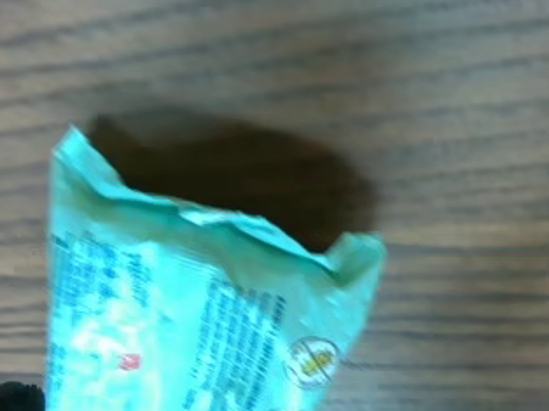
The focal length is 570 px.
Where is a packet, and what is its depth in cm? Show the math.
Position in the image: (207, 317)
Edge pixels: (50, 326), (348, 346)
Apparent size = √((348 - 50)² + (346 - 326)²) = 299 px
Actual size ≈ 6.9 cm
Distance from the camera = focal length · actual size / apparent size = 570 · 6.9 / 299 = 13.2 cm
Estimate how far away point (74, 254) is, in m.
0.125
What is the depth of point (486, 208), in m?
0.148
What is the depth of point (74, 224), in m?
0.124
